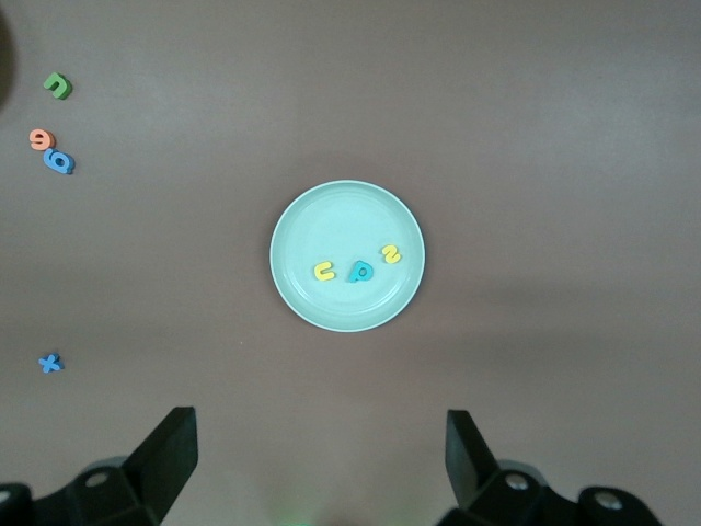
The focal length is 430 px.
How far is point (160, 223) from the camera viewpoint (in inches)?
22.05

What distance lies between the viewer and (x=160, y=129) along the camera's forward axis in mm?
536

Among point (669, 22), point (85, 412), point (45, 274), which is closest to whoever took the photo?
point (669, 22)

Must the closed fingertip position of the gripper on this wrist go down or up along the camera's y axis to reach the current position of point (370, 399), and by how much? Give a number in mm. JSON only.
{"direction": "down", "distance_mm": 134}

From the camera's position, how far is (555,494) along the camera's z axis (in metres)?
0.105

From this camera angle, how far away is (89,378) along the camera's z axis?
604 mm

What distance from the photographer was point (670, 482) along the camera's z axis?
0.637 metres

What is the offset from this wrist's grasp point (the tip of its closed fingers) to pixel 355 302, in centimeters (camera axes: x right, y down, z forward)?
(1.4, -0.8, 41.3)

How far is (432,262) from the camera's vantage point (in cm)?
57.1

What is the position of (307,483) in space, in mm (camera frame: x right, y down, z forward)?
(-70, 332, 638)

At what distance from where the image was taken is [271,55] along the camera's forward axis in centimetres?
51.9

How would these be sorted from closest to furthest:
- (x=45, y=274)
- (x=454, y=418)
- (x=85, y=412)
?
1. (x=454, y=418)
2. (x=45, y=274)
3. (x=85, y=412)

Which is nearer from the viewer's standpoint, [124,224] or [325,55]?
[325,55]

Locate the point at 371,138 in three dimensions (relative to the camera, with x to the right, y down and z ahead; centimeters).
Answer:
(2.4, -16.0, 53.9)

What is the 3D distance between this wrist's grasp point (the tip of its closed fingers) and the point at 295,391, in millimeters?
467

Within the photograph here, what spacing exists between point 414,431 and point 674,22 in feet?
2.058

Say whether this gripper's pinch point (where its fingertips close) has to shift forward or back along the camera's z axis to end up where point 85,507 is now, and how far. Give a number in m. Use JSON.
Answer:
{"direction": "back", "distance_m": 0.068}

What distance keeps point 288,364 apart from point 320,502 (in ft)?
0.758

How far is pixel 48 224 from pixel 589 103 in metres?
0.721

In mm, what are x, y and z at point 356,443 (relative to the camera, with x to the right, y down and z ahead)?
(5, 264, 624)

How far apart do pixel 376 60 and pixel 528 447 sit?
0.582 metres

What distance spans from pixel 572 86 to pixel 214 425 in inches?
26.42

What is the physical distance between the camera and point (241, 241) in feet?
1.854

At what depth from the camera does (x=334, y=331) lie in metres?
0.590

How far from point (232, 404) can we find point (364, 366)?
199 mm

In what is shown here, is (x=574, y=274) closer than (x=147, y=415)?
Yes

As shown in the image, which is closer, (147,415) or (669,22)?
(669,22)
